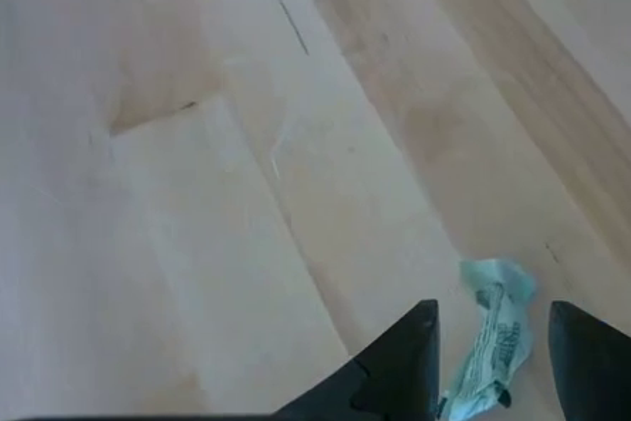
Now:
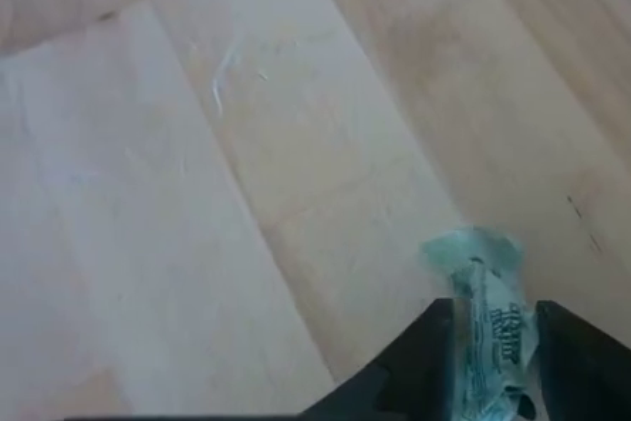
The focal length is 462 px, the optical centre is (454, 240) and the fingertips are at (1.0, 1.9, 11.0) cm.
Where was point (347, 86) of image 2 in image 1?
[375, 159]
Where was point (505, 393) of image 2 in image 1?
[492, 384]
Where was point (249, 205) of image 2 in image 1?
[300, 250]
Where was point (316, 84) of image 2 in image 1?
[351, 158]
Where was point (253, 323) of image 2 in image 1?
[302, 341]
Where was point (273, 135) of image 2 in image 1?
[318, 197]
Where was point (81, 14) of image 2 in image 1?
[171, 103]
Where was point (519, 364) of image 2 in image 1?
[508, 367]
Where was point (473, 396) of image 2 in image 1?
[469, 382]
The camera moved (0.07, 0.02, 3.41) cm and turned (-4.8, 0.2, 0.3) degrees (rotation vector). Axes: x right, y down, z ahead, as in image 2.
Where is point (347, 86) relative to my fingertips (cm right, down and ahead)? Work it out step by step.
Match in image 1: (375, 159)
Lens distortion: small
With the camera's turn undone = (375, 159) rotated by (4.8, -0.2, -0.3) degrees = (371, 119)
Shift in y = 119 - 86 = 33 px
Pixels from centre = 119 - 240 = -121 px
Depth = (focal length * move down - pixels from centre * move ahead) / shift = (462 * 0.02 - (-121) * 3.41) / 33 = (9.24 - (-412.61)) / 33 = 421.85 / 33 = 12.8 cm
Right of the camera = (x - centre x) * depth / focal length = (347 - 454) * 12.8 / 462 = -3.0 cm
Down from the camera = (y - centre y) * depth / focal length = (86 - 240) * 12.8 / 462 = -4.3 cm
From the fingertips = (right, down, depth) - fingertips = (-3.0, -4.3, 12.8) - (1.0, 1.9, 11.0) = (-4.0, -6.2, 1.8) cm
If I closed now, would that point be between the fingertips? no
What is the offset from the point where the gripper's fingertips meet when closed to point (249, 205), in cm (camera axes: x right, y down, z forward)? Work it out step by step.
Match in image 1: (300, 250)
Lens distortion: small
With the camera's turn undone = (300, 250) rotated by (4.8, -0.2, -0.3) degrees = (298, 212)
Shift in x = 298 - 249 = 49 px
Pixels from centre = 298 - 454 = -156 px
Depth = (focal length * move right - pixels from centre * move ahead) / shift = (462 * 0.07 - (-156) * 3.41) / 49 = (32.34 - (-531.96)) / 49 = 564.3 / 49 = 11.5 cm
Right of the camera = (x - centre x) * depth / focal length = (249 - 454) * 11.5 / 462 = -5.1 cm
Down from the camera = (y - centre y) * depth / focal length = (205 - 240) * 11.5 / 462 = -0.9 cm
From the fingertips = (right, down, depth) - fingertips = (-5.1, -0.9, 11.5) - (1.0, 1.9, 11.0) = (-6.1, -2.8, 0.5) cm
If I closed now, would that point be between the fingertips? no
